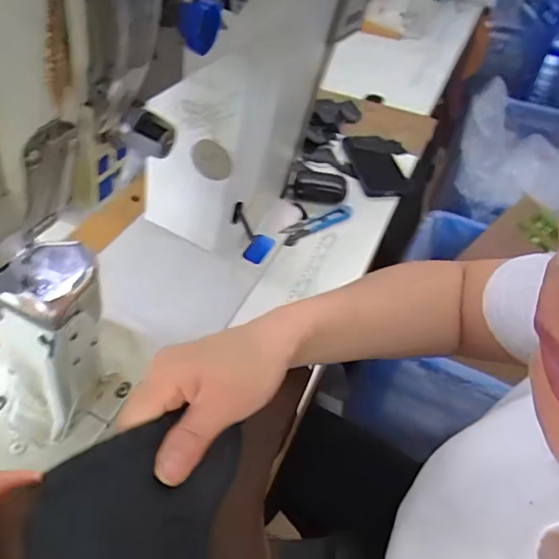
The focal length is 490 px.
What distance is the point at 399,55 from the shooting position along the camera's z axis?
1.204 meters

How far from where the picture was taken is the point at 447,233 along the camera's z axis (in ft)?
3.665

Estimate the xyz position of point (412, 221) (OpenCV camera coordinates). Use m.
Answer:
(0.219, -0.095, 0.813)

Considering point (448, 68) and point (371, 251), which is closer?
point (371, 251)

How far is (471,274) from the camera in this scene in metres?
0.452

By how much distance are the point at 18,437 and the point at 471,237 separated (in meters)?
0.997

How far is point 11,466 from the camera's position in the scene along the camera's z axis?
1.427 ft

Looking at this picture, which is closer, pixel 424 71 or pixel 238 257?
pixel 238 257

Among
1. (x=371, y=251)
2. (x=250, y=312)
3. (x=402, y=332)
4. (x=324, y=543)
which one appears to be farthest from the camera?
(x=371, y=251)

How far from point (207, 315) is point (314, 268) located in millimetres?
157

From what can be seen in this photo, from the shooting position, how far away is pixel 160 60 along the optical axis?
0.254 meters

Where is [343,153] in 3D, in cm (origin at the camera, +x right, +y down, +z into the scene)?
(11.4, -22.6, 88.4)

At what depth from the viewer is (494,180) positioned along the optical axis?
1.159 metres

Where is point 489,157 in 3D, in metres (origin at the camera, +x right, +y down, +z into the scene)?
(0.548, -0.319, 1.291)

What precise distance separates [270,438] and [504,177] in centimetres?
103.2

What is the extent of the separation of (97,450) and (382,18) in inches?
66.30

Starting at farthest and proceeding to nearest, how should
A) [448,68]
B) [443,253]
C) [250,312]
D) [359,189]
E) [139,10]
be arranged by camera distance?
[448,68] > [443,253] > [359,189] > [250,312] > [139,10]

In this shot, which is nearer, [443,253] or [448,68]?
[443,253]

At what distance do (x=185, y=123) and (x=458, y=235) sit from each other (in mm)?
793

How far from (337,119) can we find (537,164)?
21.07 inches

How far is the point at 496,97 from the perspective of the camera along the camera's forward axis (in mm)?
1250

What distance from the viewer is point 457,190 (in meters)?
1.281

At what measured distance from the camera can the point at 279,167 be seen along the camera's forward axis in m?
0.815
